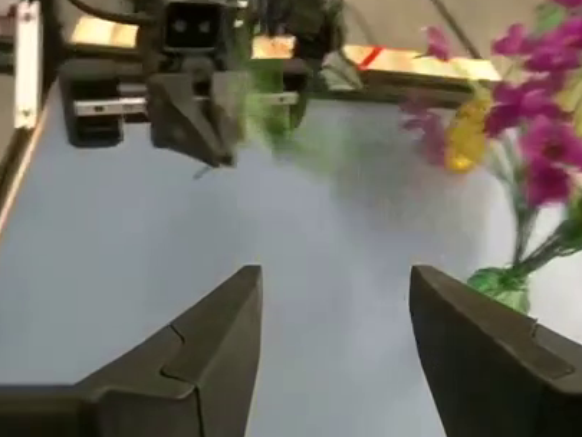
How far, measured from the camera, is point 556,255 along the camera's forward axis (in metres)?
0.37

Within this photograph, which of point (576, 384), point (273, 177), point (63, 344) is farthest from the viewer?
point (273, 177)

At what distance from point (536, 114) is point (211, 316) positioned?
29.3 centimetres

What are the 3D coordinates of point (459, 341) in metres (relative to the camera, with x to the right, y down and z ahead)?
(0.030, 0.022, 0.082)

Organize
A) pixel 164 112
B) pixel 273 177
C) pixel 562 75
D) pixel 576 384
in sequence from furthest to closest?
pixel 273 177 > pixel 164 112 > pixel 562 75 > pixel 576 384

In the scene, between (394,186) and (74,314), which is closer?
(74,314)

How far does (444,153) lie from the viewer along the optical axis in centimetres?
66.2

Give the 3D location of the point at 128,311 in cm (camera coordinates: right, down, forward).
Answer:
(-15.0, 8.5, 43.6)

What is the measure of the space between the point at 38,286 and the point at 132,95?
221mm

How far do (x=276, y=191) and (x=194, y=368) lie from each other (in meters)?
0.52

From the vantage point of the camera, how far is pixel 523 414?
0.211ft

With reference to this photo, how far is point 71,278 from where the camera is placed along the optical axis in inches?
17.73

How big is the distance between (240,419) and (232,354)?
0.056 feet

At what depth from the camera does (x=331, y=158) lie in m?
0.64

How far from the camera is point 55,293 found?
43.6 centimetres

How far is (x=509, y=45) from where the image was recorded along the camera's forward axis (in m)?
0.33

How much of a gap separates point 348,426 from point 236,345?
36.1cm

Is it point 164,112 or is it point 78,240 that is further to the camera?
point 78,240

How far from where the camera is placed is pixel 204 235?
1.679ft

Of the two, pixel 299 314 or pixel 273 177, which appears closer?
pixel 299 314

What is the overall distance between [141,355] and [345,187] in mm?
549

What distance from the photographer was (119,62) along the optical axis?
696 mm

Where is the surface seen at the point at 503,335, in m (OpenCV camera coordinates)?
(0.033, 0.018, 0.071)
